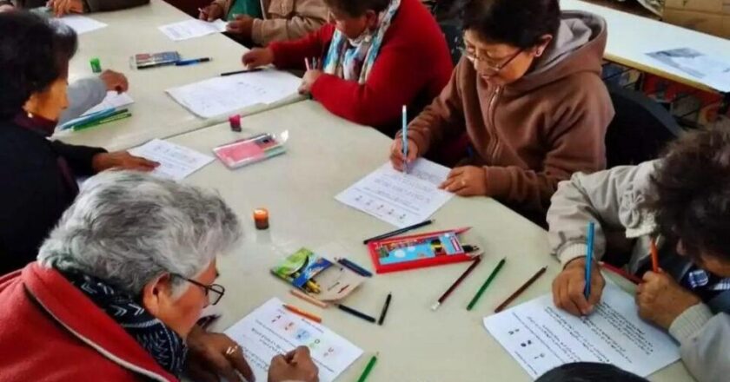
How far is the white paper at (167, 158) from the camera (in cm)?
178.2
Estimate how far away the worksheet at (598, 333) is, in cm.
117.9
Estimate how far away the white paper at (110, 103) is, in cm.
211.3
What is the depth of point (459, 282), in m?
1.32
